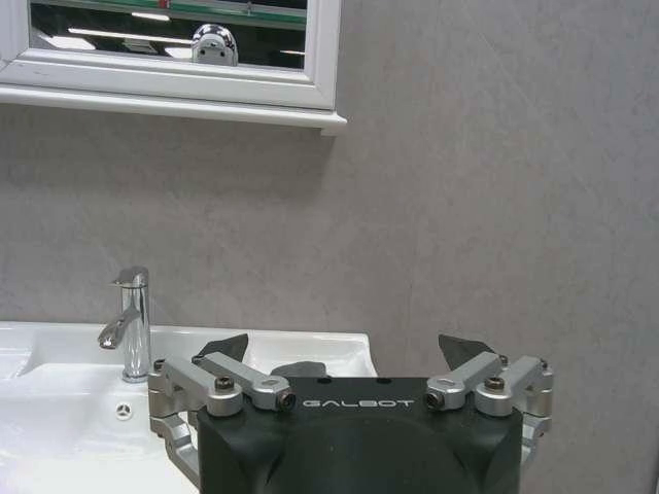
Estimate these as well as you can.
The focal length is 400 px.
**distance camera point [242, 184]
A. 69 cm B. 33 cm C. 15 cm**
A

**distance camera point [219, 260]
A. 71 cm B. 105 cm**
A

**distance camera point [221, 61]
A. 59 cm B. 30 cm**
A

